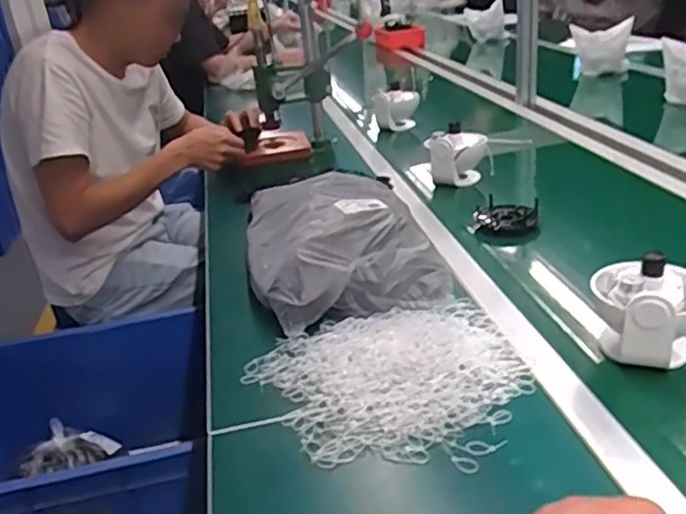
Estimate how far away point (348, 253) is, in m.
0.92
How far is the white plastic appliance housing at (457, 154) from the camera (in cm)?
129.4
